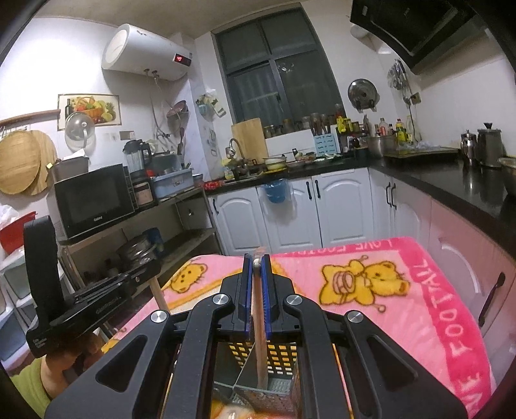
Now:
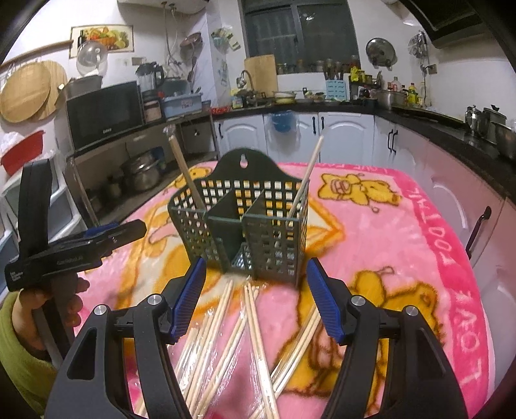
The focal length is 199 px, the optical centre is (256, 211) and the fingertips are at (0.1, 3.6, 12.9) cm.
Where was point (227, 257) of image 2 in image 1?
[225, 395]
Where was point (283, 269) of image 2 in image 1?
[282, 408]
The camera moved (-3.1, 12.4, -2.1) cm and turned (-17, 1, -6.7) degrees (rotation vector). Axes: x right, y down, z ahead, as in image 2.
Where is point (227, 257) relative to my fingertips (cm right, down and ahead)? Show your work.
Same point in image 1: (225, 395)
Lens distortion: too large to triangulate
Depth ≈ 26.9 cm
Right of the camera = (x - centre x) * depth / focal length = (227 - 256) * 26.9 / 199 = -3.9 cm
Down from the camera = (y - centre y) * depth / focal length = (257 - 211) * 26.9 / 199 = 6.2 cm
From the fingertips = (right, down, depth) - fingertips = (-3.9, 6.2, 26.9) - (0.1, 3.6, 12.9) = (-4.0, 2.6, 14.0) cm
Between the fingers? no
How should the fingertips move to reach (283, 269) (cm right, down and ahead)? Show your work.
Same point in image 1: (282, 408)
Lens distortion: too large to triangulate
Depth ≈ 23.7 cm
Right of the camera ≈ 3.5 cm
Down from the camera ≈ 7.1 cm
From the fingertips = (right, down, depth) - fingertips = (3.5, 7.1, 23.7) - (0.1, 3.6, 12.9) = (3.4, 3.5, 10.8) cm
Between the fingers? no
